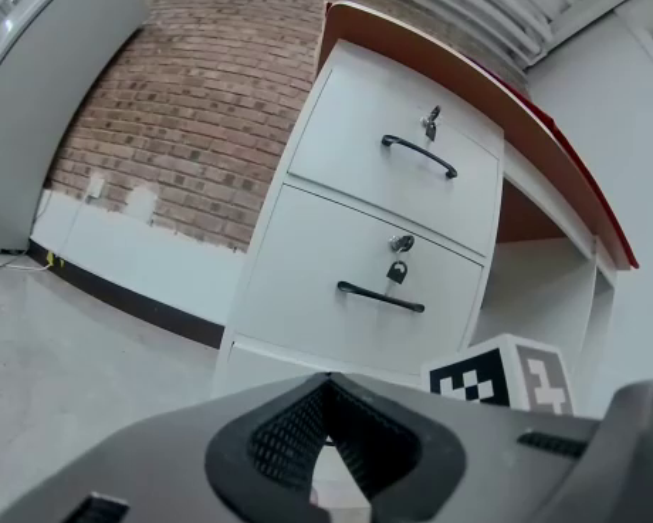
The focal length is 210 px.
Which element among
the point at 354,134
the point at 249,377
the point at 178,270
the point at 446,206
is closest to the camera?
the point at 249,377

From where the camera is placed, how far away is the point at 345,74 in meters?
0.241

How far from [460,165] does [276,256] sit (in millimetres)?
284

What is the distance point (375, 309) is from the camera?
243mm

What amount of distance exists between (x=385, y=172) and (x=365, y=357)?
0.224 m

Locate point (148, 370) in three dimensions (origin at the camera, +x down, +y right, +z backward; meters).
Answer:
(0.290, -0.480, -0.438)

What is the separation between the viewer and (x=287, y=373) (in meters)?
0.224

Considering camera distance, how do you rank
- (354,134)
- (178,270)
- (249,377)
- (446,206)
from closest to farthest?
(249,377), (354,134), (446,206), (178,270)

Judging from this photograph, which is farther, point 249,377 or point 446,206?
point 446,206

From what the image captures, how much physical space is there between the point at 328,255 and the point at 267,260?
6.6 centimetres

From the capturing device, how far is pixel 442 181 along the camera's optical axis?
0.858 feet

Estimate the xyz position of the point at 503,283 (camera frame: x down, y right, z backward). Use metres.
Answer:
(0.080, 0.681, -0.692)

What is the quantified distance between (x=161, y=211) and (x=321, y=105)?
79.6cm

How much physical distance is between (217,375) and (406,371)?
233 mm

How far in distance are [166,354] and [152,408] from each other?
235mm

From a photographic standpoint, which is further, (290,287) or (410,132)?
(410,132)

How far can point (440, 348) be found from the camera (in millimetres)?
261

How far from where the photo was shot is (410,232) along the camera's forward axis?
25.3cm

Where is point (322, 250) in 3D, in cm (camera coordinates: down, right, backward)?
(-1.2, -0.4, -23.3)

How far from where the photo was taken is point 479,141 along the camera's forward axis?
0.278m

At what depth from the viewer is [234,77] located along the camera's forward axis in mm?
759

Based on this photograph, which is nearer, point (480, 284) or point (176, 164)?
point (480, 284)

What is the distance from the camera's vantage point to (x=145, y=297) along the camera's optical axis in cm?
63.7
